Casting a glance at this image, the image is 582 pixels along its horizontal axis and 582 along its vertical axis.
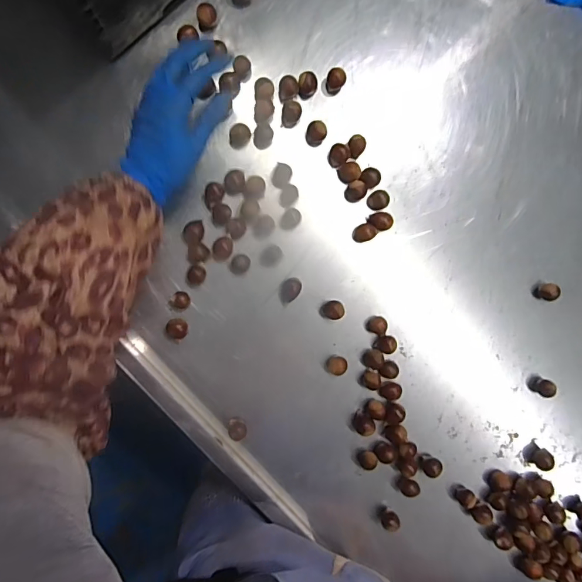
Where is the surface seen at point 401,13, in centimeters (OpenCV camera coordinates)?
(12.6, -31.8, 47.5)

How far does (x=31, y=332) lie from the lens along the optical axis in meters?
0.303

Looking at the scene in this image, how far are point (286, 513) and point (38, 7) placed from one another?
618mm

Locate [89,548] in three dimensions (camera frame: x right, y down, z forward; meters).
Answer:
(-0.112, 0.142, 0.230)

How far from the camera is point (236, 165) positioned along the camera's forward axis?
46.5 centimetres

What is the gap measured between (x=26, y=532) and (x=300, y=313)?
0.315 metres

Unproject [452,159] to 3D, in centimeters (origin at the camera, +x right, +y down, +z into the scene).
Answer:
(19.0, -15.5, 49.1)

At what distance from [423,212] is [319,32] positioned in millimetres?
237

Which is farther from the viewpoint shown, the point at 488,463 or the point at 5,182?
the point at 488,463

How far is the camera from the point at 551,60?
0.494m

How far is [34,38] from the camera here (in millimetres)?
449

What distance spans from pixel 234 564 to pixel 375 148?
0.466 meters

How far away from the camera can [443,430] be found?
0.502 metres

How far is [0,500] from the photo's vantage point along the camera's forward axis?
8.94 inches

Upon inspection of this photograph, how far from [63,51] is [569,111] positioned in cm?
58.8

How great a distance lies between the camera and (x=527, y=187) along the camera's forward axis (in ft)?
1.634

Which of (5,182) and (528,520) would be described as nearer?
(5,182)

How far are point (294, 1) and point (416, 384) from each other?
1.510ft

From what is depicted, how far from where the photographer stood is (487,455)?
50.6cm

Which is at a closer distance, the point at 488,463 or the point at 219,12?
the point at 219,12

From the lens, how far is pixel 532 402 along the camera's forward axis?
507 millimetres
